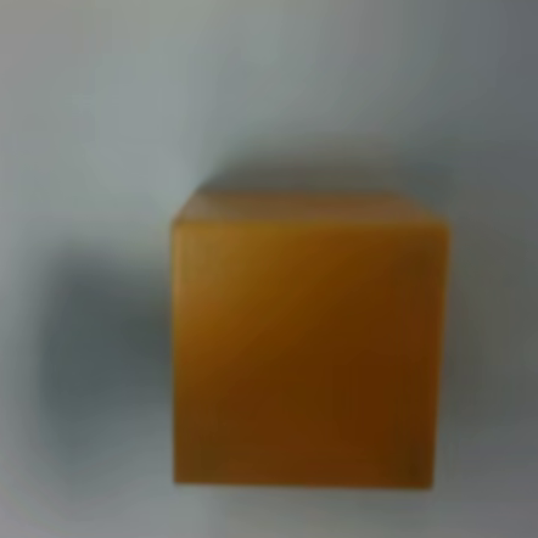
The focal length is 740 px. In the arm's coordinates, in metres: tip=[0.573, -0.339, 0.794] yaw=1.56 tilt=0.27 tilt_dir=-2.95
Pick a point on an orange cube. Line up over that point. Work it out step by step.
Orange cube: at (308, 341)
Where the gripper would land: (245, 453)
Offset right in the picture ≈ 0.010 m
Offset up in the picture ≈ 0.021 m
Picture right, in the arm's axes = (cos(yaw), sin(yaw)) = (cos(1.56), sin(1.56)) = (0.011, 1.000)
Picture up, in the arm's axes = (-sin(yaw), cos(yaw)) = (-1.000, 0.011)
Move = offset right × picture right + offset up × picture up = 0.010 × (0.011, 1.000) + 0.021 × (-1.000, 0.011) = (-0.021, 0.010) m
Target = tip + move = (0.573, -0.339) + (-0.021, 0.010) = (0.552, -0.329) m
Distance to move = √((-0.021)² + 0.010²) = 0.023 m
Lined up to begin with (within 0.02 m)? 0.023 ≥ 0.02, so no
